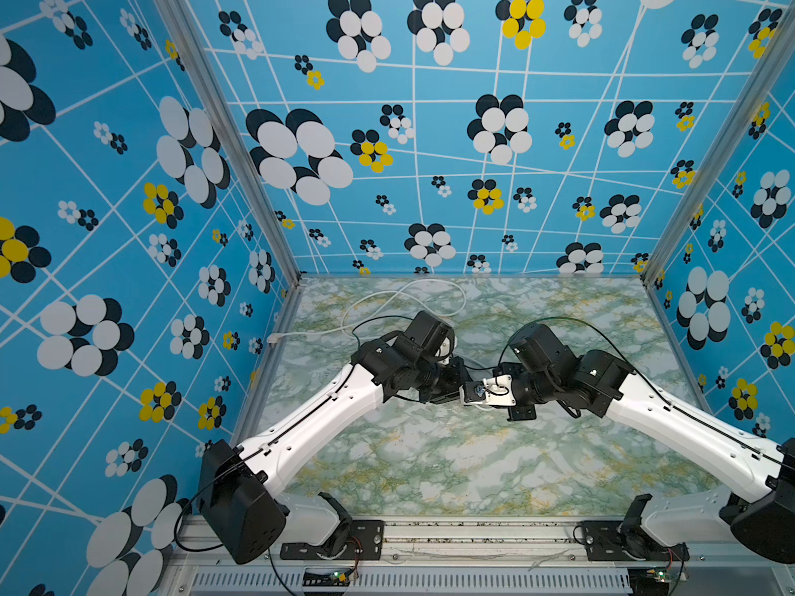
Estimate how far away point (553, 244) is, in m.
1.186
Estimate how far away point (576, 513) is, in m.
0.788
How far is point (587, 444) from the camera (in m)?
0.879
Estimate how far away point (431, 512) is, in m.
0.790
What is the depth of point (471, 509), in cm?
79.4
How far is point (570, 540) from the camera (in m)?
0.759
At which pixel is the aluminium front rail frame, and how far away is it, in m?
(556, 560), 0.733 m
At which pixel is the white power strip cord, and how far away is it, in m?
(272, 339), 1.079 m
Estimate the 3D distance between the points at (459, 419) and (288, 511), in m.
0.496
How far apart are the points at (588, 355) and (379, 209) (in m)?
0.765
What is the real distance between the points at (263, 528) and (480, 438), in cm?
55.3
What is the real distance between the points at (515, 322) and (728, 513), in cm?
69.3
